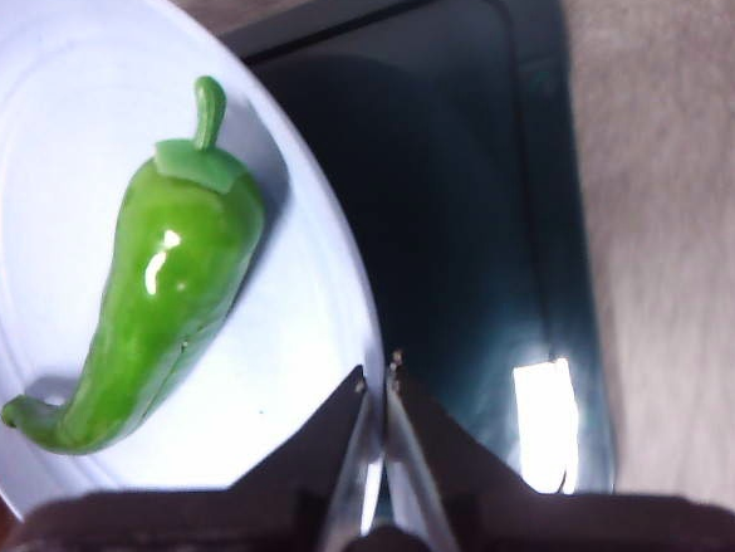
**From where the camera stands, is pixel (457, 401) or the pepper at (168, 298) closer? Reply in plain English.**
Comparing pixel (457, 401) with the pepper at (168, 298), the nearer to the camera is the pepper at (168, 298).

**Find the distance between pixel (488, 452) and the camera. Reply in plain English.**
The camera sees pixel (488, 452) at a depth of 91 millimetres.

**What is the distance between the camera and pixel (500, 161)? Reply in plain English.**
Pixel (500, 161) lies at roughly 156 millimetres from the camera.

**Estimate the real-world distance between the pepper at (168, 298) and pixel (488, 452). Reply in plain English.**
The real-world distance between the pepper at (168, 298) and pixel (488, 452) is approximately 95 millimetres.

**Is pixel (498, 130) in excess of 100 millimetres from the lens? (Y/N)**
Y

